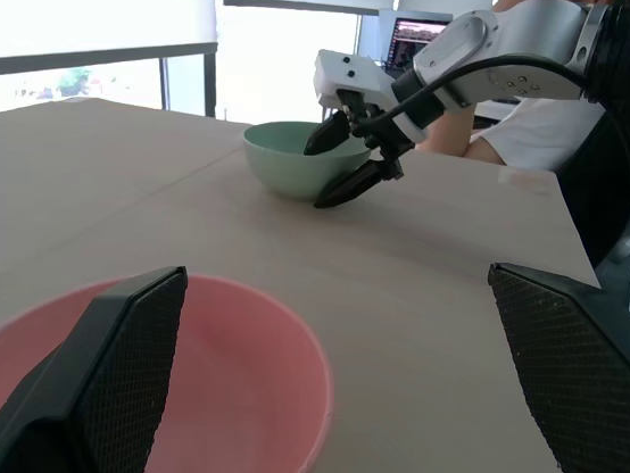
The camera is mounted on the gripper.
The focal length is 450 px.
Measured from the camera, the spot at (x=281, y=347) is 21.7 centimetres away.
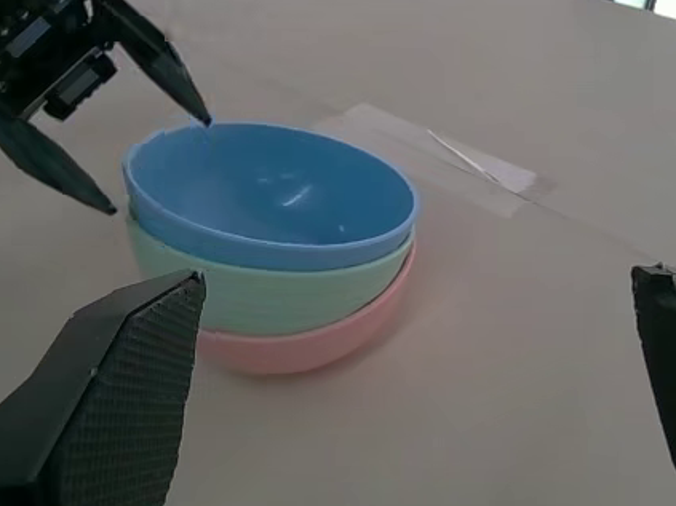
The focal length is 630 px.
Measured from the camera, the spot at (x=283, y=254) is 25.0 centimetres away.
